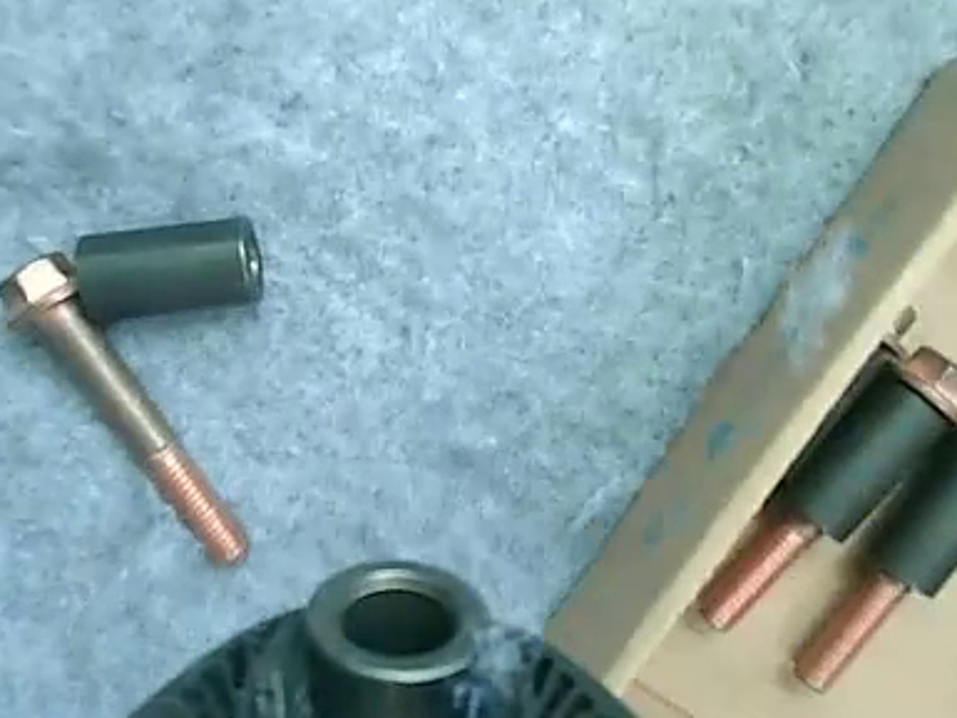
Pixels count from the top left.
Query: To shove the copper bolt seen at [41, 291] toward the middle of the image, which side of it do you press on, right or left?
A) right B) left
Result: B
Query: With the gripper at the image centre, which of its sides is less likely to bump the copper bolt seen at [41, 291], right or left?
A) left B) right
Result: B
